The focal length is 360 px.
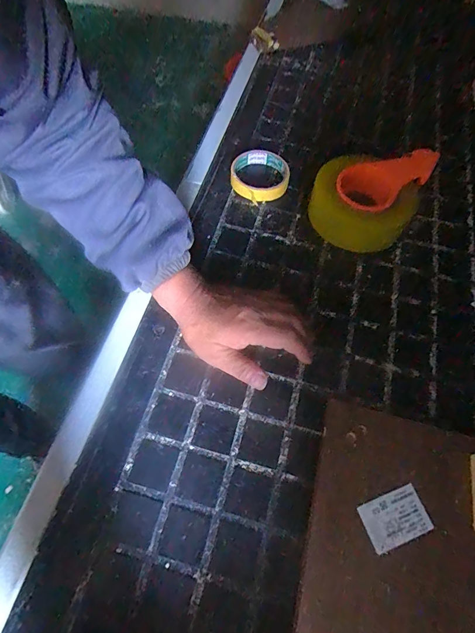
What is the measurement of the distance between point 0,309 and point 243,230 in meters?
0.38

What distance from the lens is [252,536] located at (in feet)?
1.10

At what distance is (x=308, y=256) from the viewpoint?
49.5 cm

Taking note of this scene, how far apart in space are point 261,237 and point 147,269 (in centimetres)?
20.1

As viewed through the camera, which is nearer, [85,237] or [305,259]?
[85,237]

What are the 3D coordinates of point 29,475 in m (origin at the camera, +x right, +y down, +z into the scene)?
(-0.704, 0.540, 1.207)

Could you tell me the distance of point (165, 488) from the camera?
354 mm

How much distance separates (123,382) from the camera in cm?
40.1

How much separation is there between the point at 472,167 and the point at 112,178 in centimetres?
44.8

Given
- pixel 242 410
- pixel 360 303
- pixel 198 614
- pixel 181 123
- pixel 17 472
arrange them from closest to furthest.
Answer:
pixel 198 614 → pixel 242 410 → pixel 360 303 → pixel 181 123 → pixel 17 472

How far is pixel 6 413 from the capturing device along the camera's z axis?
869 millimetres

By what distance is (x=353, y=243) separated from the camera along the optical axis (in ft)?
1.69

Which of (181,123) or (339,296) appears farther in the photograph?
(181,123)

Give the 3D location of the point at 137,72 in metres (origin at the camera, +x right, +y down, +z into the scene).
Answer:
(-0.156, -0.379, 0.553)

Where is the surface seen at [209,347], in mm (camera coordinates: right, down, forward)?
(-29, 33, 377)

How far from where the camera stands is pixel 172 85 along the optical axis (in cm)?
54.9

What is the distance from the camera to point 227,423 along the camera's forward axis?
38.6 centimetres

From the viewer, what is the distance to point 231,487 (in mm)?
357

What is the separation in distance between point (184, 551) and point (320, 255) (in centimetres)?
38.2

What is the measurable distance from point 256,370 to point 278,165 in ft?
1.14

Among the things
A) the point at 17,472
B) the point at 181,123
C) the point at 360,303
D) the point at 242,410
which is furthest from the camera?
the point at 17,472

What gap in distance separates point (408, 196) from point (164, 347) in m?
0.41
